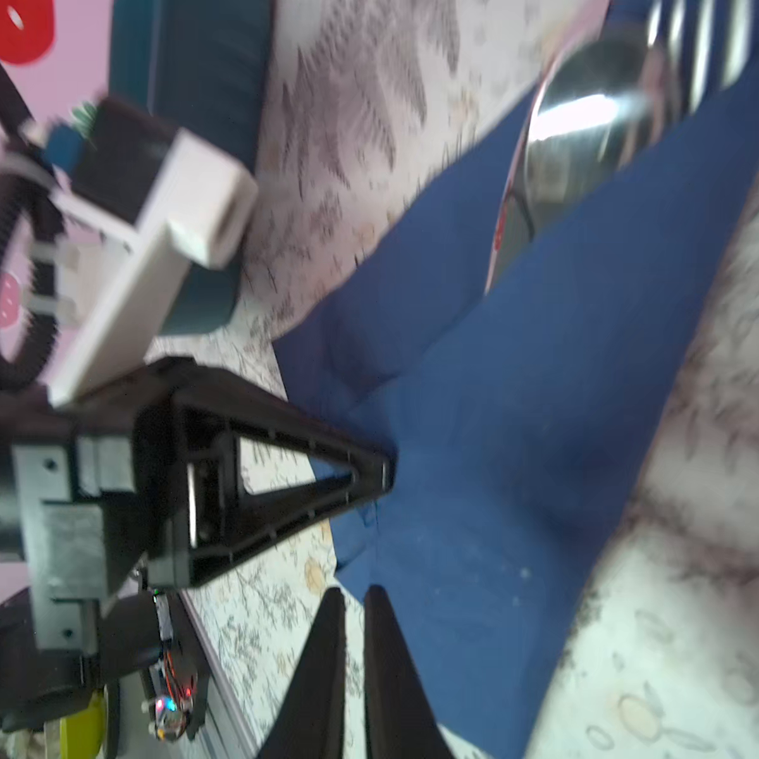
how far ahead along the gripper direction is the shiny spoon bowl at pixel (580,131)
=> about 6.6 centimeters
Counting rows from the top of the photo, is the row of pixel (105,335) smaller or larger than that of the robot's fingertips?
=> smaller
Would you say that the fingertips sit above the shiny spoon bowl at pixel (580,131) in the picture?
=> no
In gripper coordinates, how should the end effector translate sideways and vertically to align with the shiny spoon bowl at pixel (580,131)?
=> 6.2 centimeters to the right and 9.0 centimeters up
